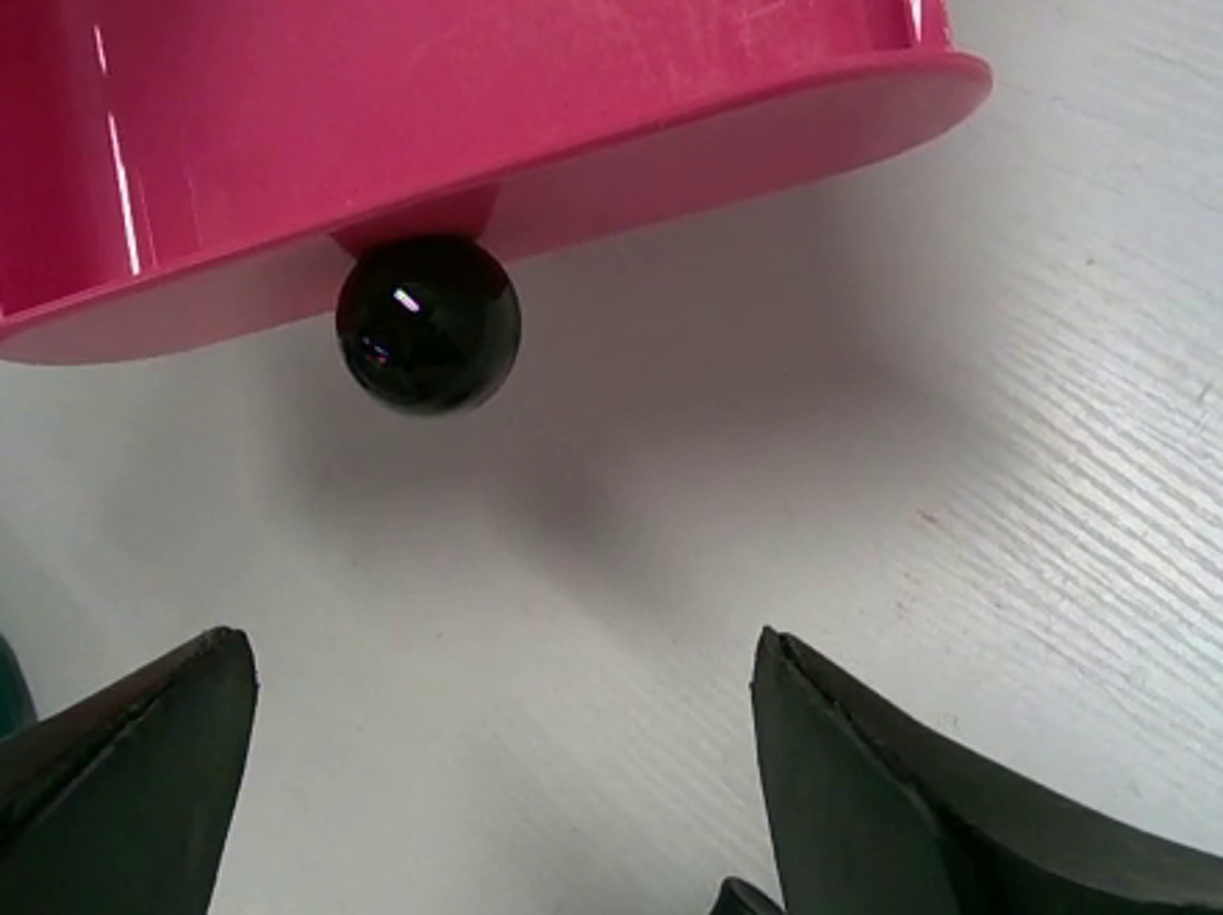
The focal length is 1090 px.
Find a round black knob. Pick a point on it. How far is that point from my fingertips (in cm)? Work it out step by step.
Where the fingertips would meet: at (500, 659), depth ≈ 14.9 cm
Round black knob: at (425, 306), depth ≈ 16.7 cm
Ahead = object depth − fingertip depth = 16.7 − 14.9 = 1.8 cm
Right of the fingertips ≈ -1.2 cm
Down from the fingertips ≈ -5.2 cm
Straight-line distance = √(ahead² + right² + down²) = √(1.8² + (-1.2)² + (-5.2)²) = 5.6 cm
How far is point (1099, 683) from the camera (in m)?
0.229
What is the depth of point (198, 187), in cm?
21.0
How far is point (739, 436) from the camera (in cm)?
27.2
